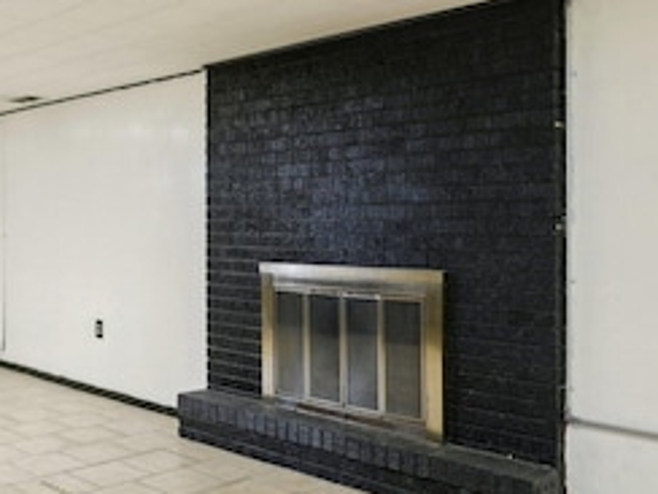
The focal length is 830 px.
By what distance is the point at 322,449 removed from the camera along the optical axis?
5169 mm

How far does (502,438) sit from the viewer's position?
4760mm

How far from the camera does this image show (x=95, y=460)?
17.2 ft

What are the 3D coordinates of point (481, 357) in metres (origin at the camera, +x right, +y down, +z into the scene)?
(0.77, 0.59, 4.82)

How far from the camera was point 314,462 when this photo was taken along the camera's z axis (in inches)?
205

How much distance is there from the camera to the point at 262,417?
17.8 ft

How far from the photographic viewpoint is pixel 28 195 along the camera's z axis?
786 cm

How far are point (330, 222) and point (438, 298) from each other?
911mm

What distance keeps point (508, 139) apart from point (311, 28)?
1.33 m

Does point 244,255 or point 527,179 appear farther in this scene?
point 244,255

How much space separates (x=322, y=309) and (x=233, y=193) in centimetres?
113

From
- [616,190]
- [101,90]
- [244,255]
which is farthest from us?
[101,90]

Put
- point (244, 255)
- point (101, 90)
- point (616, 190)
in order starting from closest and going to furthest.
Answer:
point (616, 190)
point (244, 255)
point (101, 90)

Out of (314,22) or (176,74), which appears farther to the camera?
(176,74)

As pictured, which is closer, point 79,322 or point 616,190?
point 616,190

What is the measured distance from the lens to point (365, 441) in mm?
4950

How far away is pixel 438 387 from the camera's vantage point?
4896 mm

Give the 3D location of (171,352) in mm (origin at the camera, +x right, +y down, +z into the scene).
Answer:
(-1273, 849, 6606)

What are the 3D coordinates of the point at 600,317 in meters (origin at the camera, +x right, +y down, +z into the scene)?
(1.28, 0.34, 4.59)

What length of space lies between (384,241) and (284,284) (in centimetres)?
80

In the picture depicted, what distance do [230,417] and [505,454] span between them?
1.77 metres

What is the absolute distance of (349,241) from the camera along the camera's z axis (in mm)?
5354

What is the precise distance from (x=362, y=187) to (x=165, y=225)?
2.00m
